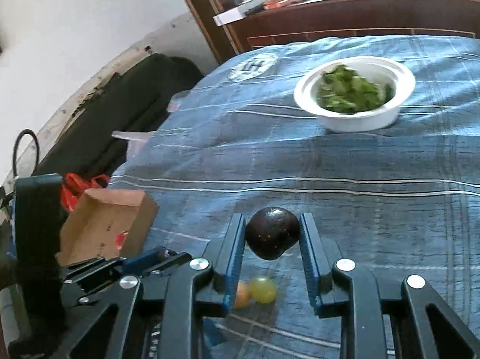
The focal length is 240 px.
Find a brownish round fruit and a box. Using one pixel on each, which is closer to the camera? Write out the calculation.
Brownish round fruit: pixel (272, 231), depth ~ 11.6 cm
Box: pixel (104, 216), depth ~ 34.1 cm
Depths: 11.6 < 34.1
Closer to the camera: brownish round fruit
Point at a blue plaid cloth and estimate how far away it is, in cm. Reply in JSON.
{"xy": [463, 195], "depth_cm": 16.4}
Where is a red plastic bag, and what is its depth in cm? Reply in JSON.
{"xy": [72, 188], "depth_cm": 81.0}
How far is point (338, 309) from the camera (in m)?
0.065
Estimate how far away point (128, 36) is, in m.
1.115
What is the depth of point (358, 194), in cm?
21.9
